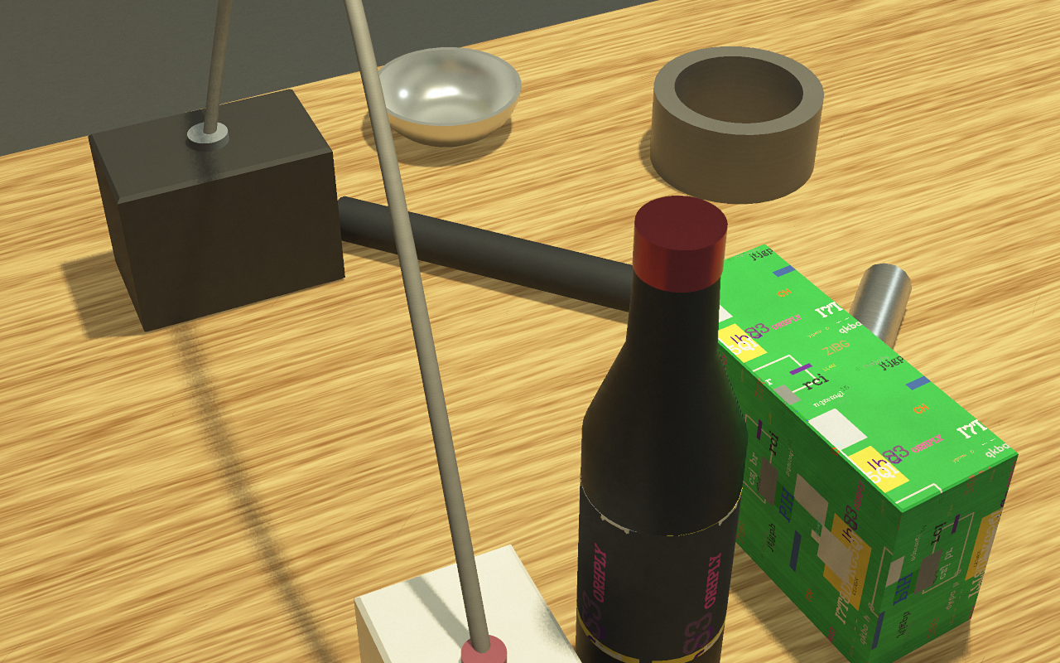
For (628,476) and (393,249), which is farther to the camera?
(393,249)

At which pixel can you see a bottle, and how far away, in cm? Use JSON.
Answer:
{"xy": [662, 457], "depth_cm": 52.6}

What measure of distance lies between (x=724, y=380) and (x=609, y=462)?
49 millimetres

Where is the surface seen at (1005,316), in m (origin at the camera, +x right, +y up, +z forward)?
(0.255, 0.008, 0.819)

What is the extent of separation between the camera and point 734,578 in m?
0.680

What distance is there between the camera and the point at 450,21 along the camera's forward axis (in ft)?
7.614

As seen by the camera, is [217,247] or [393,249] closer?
[217,247]

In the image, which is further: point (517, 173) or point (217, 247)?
point (517, 173)

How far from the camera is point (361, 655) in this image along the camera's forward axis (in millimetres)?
592

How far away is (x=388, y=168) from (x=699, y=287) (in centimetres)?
13.6

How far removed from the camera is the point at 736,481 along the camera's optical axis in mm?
546

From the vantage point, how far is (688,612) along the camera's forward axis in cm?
57.5

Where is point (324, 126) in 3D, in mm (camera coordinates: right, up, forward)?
(-130, 129, 963)

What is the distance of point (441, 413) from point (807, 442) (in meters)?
0.157

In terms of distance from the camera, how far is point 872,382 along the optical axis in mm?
627

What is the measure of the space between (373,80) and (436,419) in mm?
131

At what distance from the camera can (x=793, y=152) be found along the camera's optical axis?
2.906ft

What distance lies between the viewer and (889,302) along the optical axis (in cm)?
78.8
